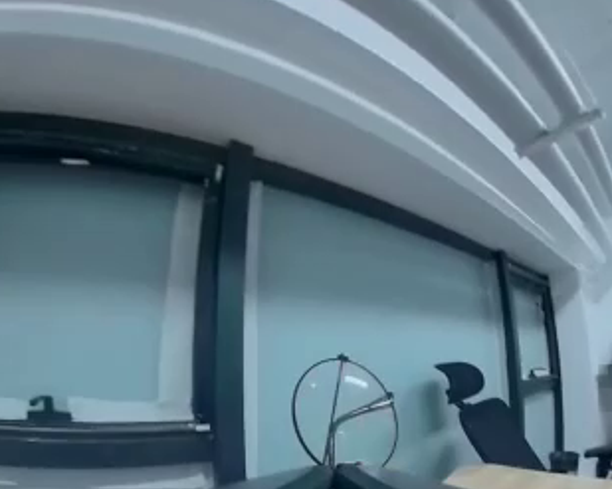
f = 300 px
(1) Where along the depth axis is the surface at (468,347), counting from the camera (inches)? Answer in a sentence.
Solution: Along the camera's viewing axis, the surface at (468,347) is 53.6 inches out.
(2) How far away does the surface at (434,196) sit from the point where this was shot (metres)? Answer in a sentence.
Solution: In camera coordinates, the surface at (434,196) has a depth of 1.243 metres.
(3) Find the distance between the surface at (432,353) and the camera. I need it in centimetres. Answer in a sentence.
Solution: The surface at (432,353) appears at a camera distance of 121.1 centimetres.
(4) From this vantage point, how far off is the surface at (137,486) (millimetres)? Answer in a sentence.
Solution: From the viewpoint of this photo, the surface at (137,486) is 528 millimetres away.
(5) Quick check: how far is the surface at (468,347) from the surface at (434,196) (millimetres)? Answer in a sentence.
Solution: The surface at (434,196) lies at a distance from the surface at (468,347) of about 803 millimetres.
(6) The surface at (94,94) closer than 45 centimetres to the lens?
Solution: no
